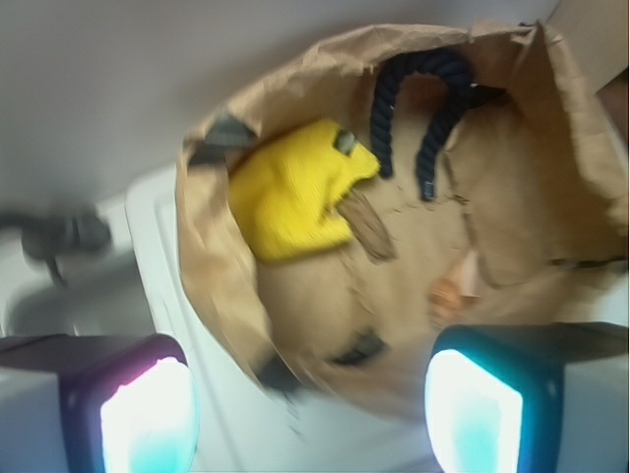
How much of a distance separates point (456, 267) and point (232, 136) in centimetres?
19.0

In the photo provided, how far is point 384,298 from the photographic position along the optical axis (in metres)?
0.254

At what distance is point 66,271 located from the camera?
32.0cm

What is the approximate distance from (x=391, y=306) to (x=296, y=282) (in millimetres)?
76

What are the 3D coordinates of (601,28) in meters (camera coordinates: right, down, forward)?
(0.210, -0.148, 0.189)

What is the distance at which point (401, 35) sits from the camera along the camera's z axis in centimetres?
16.9

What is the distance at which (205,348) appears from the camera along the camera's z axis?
0.277 meters

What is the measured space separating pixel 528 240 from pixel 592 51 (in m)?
0.147

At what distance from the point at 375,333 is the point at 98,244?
0.274m

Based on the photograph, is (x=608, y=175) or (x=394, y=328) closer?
(x=608, y=175)

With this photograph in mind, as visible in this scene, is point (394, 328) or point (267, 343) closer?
point (267, 343)

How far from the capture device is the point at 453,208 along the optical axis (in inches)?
10.18

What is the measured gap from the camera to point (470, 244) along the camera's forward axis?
0.252 m

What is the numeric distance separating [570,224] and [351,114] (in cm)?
17.4

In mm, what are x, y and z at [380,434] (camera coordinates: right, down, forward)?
(64, 153, 251)

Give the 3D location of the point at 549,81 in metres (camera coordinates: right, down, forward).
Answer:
(0.134, -0.085, 0.160)

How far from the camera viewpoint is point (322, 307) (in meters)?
0.253

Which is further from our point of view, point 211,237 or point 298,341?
point 298,341

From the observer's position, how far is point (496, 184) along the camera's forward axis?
24.9 cm

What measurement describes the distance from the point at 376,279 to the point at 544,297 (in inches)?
4.58

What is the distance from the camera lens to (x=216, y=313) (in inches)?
6.20
